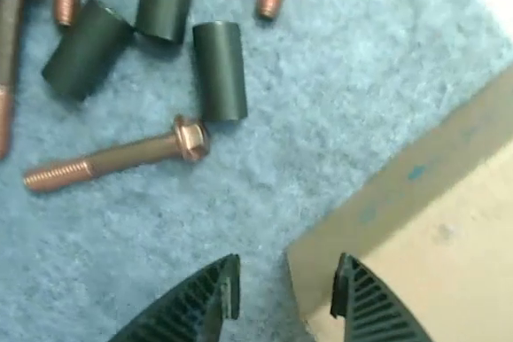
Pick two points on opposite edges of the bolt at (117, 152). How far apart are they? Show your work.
Physical span ~ 7.2 cm
Edge pixels: (28, 171), (206, 134)
Apparent span = sqrt((206 - 28)**2 + (171 - 134)**2) = 182 px
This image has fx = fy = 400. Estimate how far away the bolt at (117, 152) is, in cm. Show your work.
Distance from the camera = focal length * physical span / apparent span = 400 * 7.2 / 182 = 15.8 cm
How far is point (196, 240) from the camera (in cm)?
17.3
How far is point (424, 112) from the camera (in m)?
0.169
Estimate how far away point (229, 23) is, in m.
0.143
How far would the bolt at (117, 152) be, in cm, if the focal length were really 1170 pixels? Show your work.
Distance from the camera = focal length * physical span / apparent span = 1170 * 7.2 / 182 = 46.3 cm
